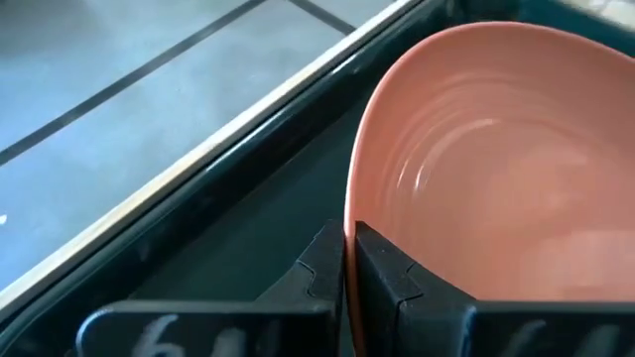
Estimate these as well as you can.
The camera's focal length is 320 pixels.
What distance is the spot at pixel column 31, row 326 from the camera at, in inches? 6.0 inches
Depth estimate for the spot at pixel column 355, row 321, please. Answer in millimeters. 87 millimeters
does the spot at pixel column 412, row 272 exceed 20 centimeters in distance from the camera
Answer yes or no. no
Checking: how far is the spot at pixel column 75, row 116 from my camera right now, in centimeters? 144.7 centimeters
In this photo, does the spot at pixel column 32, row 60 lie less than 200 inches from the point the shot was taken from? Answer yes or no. yes
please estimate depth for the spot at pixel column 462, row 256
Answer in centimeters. 13.8 centimeters
